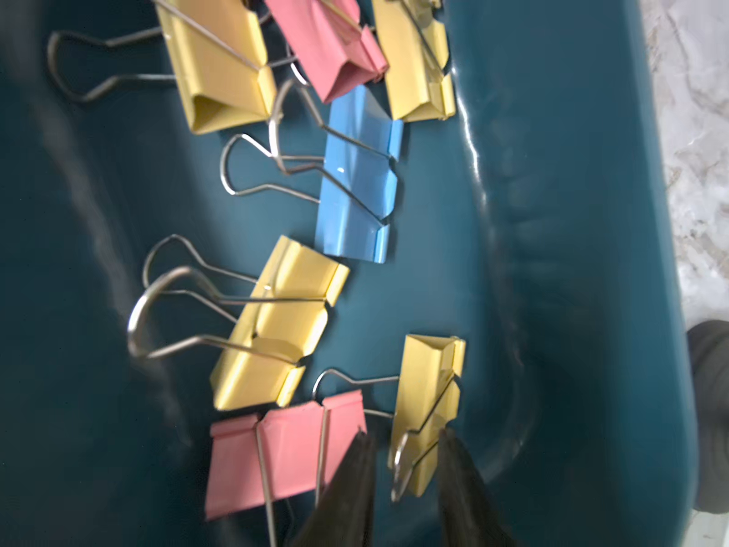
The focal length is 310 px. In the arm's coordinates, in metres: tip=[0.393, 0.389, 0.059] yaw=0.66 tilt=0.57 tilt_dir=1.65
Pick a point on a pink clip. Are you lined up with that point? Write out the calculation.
Pink clip: pixel (336, 48)
Where the gripper would land: (382, 402)
Gap right in the picture ≈ -0.023 m
Gap up in the picture ≈ 0.113 m
Picture right, in the arm's axes = (cos(yaw), sin(yaw)) = (cos(0.66), sin(0.66)) = (0.790, 0.613)
Picture up, in the arm's axes = (-sin(yaw), cos(yaw)) = (-0.613, 0.790)
Move = gap right × picture right + gap up × picture up = -0.023 × (0.790, 0.613) + 0.113 × (-0.613, 0.790) = (-0.087, 0.075) m
New position = tip + move = (0.393, 0.389) + (-0.087, 0.075) = (0.306, 0.464) m
Distance to move = √((-0.087)² + 0.075²) = 0.115 m
Lined up (within 0.02 m)? 0.115 ≥ 0.02, so no
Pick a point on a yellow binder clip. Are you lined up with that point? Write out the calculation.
Yellow binder clip: pixel (412, 35)
Where the gripper would land: (382, 402)
Gap right in the picture ≈ 0.001 m
Gap up in the picture ≈ 0.124 m
Picture right, in the arm's axes = (cos(yaw), sin(yaw)) = (cos(0.66), sin(0.66)) = (0.790, 0.613)
Picture up, in the arm's axes = (-sin(yaw), cos(yaw)) = (-0.613, 0.790)
Move = gap right × picture right + gap up × picture up = 0.001 × (0.790, 0.613) + 0.124 × (-0.613, 0.790) = (-0.075, 0.099) m
New position = tip + move = (0.393, 0.389) + (-0.075, 0.099) = (0.318, 0.488) m
Distance to move = √((-0.075)² + 0.099²) = 0.124 m
Lined up (within 0.02 m)? 0.124 ≥ 0.02, so no
